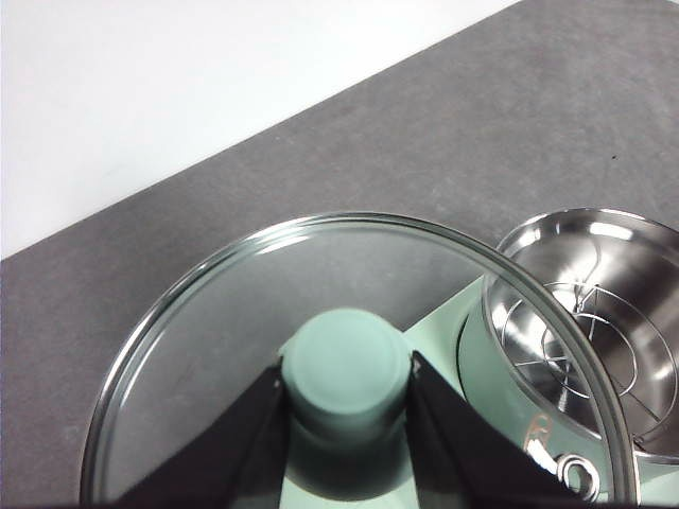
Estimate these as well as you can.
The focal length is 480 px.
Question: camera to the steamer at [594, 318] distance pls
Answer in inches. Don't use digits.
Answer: Fourteen inches

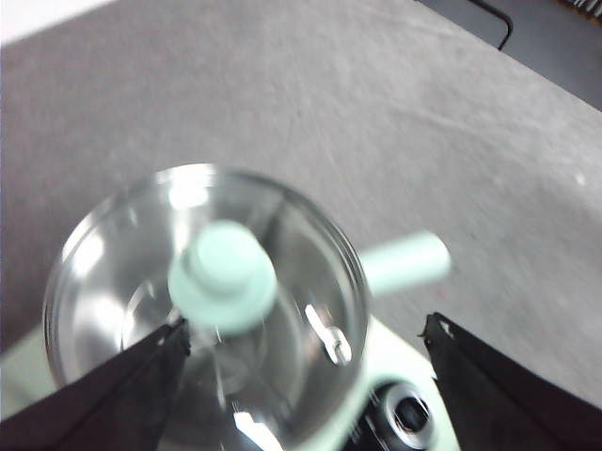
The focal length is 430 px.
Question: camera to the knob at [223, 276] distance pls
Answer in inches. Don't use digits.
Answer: Seven inches

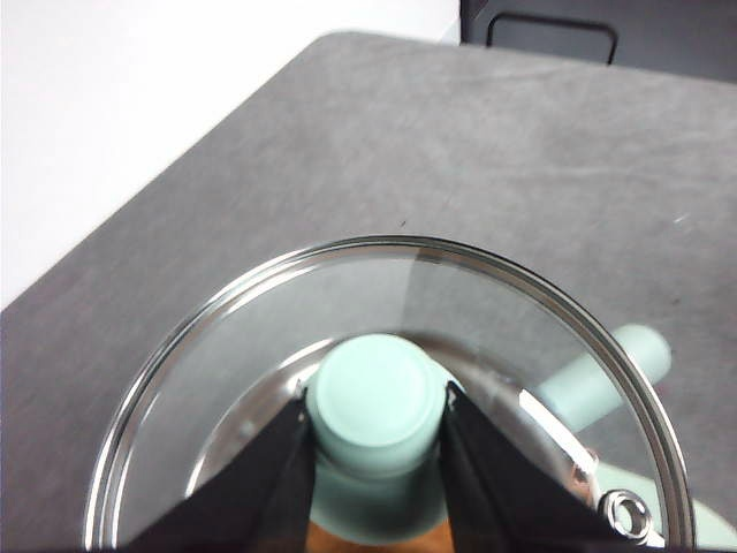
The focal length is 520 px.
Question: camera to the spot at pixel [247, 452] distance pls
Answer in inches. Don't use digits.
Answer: Four inches

